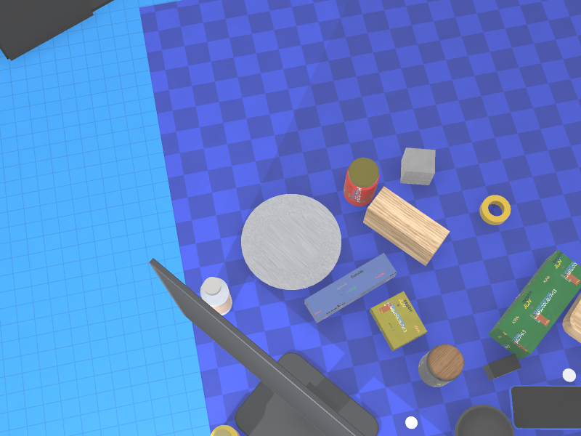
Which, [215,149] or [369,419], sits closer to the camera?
[369,419]

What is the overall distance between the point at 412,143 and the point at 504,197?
0.692 feet

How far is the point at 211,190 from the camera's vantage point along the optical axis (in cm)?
147.9

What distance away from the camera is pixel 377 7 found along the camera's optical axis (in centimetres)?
161.8

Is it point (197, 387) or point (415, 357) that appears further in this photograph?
point (197, 387)

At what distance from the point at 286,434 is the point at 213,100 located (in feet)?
2.24

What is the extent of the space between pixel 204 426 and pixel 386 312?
3.349ft

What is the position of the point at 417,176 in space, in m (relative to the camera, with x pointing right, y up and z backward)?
(0.248, 0.080, -1.447)

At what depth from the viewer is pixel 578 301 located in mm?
1373

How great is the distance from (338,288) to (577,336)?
447mm

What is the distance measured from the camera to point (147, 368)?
2241mm

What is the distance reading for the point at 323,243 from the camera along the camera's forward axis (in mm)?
1436

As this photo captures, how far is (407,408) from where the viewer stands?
1343 millimetres

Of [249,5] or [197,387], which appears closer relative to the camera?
[249,5]

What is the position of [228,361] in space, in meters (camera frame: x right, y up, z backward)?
(-0.115, -0.264, -1.369)

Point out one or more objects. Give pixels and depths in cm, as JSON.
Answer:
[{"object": "coin", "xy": [569, 375], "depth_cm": 136.0}, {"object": "box", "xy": [398, 320], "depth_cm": 136.7}]

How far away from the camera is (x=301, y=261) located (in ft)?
4.68

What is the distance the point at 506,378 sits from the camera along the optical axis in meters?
1.36
